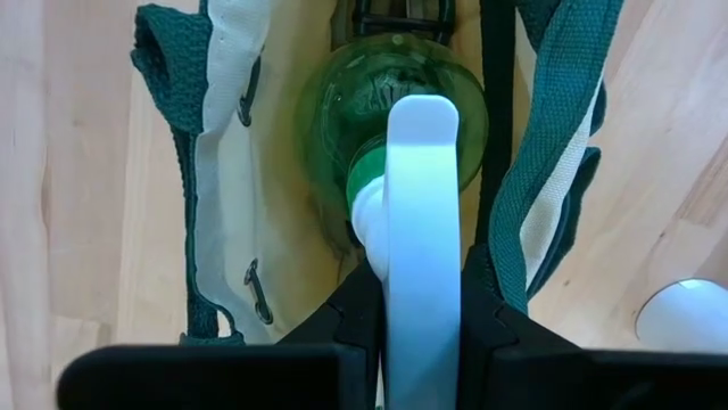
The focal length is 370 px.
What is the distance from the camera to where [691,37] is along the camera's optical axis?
8.82 inches

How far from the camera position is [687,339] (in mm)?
264

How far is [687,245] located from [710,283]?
1.51 inches

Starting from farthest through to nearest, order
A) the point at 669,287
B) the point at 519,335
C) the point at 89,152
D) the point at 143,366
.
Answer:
the point at 669,287
the point at 89,152
the point at 519,335
the point at 143,366

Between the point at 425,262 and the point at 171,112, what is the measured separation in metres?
0.09

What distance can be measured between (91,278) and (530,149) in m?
0.30

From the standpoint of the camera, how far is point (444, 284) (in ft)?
0.24

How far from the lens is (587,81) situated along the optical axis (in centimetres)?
11.1

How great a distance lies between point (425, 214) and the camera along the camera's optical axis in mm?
76

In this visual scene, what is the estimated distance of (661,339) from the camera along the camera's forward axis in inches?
11.20

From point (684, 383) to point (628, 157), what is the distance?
26.9cm

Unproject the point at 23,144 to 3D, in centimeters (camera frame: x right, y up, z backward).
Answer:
(-21.7, 4.1, -23.0)

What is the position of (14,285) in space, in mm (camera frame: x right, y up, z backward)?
(-259, -56, -268)

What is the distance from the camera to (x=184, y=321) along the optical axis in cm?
28.7

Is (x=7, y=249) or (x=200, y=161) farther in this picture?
(x=7, y=249)

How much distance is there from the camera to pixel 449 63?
0.15 metres

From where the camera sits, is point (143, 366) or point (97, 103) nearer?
point (143, 366)

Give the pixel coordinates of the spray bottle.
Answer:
[391, 108]
